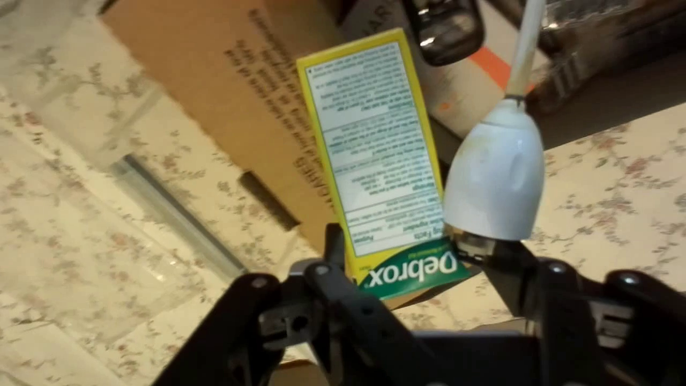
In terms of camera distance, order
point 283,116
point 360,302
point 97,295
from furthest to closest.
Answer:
point 97,295, point 283,116, point 360,302

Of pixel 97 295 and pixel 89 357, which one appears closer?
pixel 97 295

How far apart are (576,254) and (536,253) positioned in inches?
2.05

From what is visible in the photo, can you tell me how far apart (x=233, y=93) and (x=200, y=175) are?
400 millimetres

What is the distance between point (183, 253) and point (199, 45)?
58.3 centimetres

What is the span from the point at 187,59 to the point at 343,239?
0.143 metres

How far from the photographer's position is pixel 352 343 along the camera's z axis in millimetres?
90

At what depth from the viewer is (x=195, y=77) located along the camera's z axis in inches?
8.68

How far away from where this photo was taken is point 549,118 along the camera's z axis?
39.7 cm

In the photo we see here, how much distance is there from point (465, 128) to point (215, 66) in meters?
0.295

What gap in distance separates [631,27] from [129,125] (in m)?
0.599

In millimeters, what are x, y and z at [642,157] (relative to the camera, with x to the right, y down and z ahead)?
(332, -43, 441)

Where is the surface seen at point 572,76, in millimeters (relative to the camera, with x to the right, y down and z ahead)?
(223, -118, 388)

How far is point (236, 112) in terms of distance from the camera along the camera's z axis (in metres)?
0.233

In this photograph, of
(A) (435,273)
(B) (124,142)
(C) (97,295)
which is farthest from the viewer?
(C) (97,295)

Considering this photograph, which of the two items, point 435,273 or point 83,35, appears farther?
point 83,35

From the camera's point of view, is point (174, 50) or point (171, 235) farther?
point (171, 235)

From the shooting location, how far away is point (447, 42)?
0.360 metres

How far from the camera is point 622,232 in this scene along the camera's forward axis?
507 millimetres

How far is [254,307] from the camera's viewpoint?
0.103 meters

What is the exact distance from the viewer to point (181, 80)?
0.221 meters

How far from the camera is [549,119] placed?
15.56 inches

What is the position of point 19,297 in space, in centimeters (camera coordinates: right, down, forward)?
(-72.3, 22.4, 87.1)
